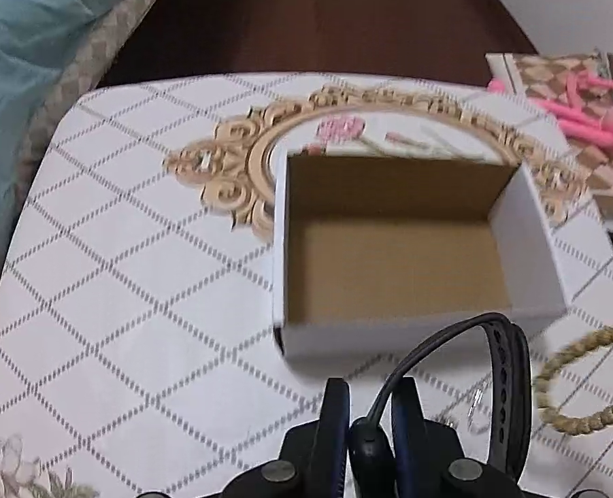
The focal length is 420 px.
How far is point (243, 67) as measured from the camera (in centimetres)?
114.1

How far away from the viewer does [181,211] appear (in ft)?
1.100

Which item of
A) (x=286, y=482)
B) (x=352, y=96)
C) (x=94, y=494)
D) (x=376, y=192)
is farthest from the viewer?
(x=352, y=96)

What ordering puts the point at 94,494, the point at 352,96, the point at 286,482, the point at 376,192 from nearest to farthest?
the point at 286,482, the point at 94,494, the point at 376,192, the point at 352,96

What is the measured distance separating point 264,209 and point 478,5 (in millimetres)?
1683

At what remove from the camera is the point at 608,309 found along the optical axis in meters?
0.294

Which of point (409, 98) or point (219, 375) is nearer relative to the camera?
point (219, 375)

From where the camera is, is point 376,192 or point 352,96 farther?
point 352,96

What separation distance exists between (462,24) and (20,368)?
1.646 meters

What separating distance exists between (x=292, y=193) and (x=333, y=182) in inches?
1.23

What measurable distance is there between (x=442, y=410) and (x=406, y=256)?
119mm

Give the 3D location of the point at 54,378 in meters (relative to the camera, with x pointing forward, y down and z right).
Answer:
(0.262, 0.091, -0.194)

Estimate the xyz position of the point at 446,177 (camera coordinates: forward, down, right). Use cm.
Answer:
(29.5, -5.4, 10.3)

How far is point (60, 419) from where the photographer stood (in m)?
0.247

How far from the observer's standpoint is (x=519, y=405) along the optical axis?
112 mm

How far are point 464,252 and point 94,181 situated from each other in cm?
33.2

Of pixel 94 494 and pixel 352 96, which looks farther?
pixel 352 96

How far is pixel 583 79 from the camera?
76.6 cm

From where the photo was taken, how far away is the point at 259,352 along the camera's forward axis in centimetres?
27.8

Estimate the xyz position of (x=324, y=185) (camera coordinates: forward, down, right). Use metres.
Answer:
(0.303, -0.046, 0.012)

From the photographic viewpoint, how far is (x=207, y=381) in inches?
10.51

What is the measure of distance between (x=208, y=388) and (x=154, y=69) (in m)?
1.156

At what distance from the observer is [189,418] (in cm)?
25.4
